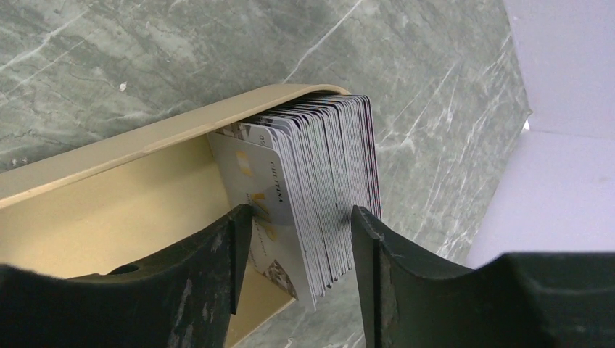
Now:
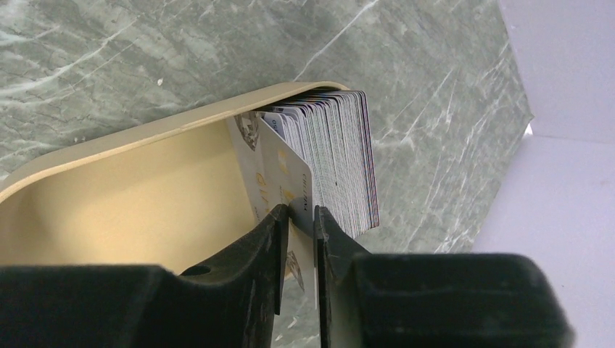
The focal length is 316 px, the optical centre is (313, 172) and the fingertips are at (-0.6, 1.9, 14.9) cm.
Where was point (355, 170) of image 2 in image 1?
[358, 188]
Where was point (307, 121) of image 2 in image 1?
[302, 134]
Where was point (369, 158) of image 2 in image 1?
[373, 171]
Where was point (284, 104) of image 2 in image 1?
[274, 114]
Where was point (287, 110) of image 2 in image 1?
[277, 122]
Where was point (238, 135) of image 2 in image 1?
[222, 148]
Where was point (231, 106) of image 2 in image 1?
[210, 118]
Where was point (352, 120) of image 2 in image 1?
[355, 131]
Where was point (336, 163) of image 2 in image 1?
[336, 182]
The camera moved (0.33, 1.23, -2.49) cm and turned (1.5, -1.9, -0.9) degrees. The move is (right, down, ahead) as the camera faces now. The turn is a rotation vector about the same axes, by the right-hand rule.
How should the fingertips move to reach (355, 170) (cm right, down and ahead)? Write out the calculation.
Match in image 1: (358, 188)
Lens distortion: small
With the camera's turn undone = (358, 188) rotated by (-1.5, 1.9, 0.9) degrees = (369, 197)
Shift in y = 197 - 170 = 27 px
Pixels from centre = 197 - 172 = 25 px
Depth = (focal length · move down - pixels from centre · move ahead) / shift = (316 · 1.23 - 25 · (-2.49)) / 27 = (388.68 - (-62.25)) / 27 = 450.93 / 27 = 16.7 cm
Right of the camera = (x - centre x) · depth / focal length = (355 - 313) · 16.7 / 316 = 2.2 cm
Down from the camera = (y - centre y) · depth / focal length = (170 - 172) · 16.7 / 316 = -0.1 cm
From the fingertips = (right, down, depth) - fingertips = (2.2, -0.1, 16.7) - (-0.6, 1.9, 14.9) = (2.8, -2.0, 1.8) cm
Would the fingertips close on that exact spot? no
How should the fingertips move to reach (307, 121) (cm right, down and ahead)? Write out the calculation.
Match in image 1: (302, 134)
Lens distortion: small
With the camera's turn undone = (302, 134) rotated by (-1.5, 1.9, 0.9) degrees = (313, 142)
Shift in y = 142 - 121 = 21 px
Pixels from centre = 142 - 172 = -30 px
Depth = (focal length · move down - pixels from centre · move ahead) / shift = (316 · 1.23 - (-30) · (-2.49)) / 21 = (388.68 - 74.7) / 21 = 313.98 / 21 = 15.0 cm
Right of the camera = (x - centre x) · depth / focal length = (307 - 313) · 15.0 / 316 = -0.3 cm
Down from the camera = (y - centre y) · depth / focal length = (121 - 172) · 15.0 / 316 = -2.4 cm
From the fingertips = (right, down, depth) - fingertips = (-0.3, -2.4, 15.0) - (-0.6, 1.9, 14.9) = (0.3, -4.3, 0.1) cm
Would the fingertips close on that exact spot? no
